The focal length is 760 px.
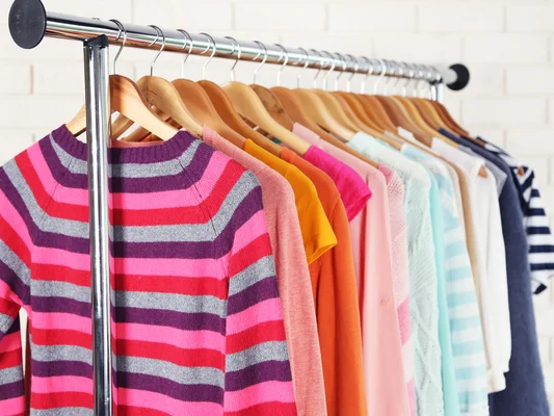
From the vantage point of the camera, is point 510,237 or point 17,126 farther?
point 17,126

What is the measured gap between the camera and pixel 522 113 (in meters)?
2.19

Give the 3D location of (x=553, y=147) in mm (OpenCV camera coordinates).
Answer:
(803, -177, 2204)

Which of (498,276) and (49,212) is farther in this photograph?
(498,276)

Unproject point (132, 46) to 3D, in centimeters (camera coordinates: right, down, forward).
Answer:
(-20, -23, 106)

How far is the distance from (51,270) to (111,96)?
0.89 feet

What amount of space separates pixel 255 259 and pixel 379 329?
0.36 meters

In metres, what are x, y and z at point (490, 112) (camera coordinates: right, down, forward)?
(0.61, -0.27, 2.18)

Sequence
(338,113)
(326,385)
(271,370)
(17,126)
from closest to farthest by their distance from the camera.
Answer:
(271,370) < (326,385) < (338,113) < (17,126)

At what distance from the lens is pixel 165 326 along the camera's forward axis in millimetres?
1039

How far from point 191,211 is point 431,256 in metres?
0.49

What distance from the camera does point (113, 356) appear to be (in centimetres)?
99

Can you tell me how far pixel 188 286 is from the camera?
39.8 inches

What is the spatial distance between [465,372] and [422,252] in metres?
0.26

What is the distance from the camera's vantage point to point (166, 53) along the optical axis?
6.60 ft

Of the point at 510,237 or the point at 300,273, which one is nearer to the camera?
the point at 300,273

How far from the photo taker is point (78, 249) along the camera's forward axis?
1.09 m

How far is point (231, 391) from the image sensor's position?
943 mm

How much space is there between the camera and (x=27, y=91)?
6.35 feet

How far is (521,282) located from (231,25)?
1.00 m

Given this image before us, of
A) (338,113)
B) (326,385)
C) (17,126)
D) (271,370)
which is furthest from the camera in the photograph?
(17,126)

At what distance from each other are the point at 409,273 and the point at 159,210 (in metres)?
0.48

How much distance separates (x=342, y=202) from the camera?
3.76 feet
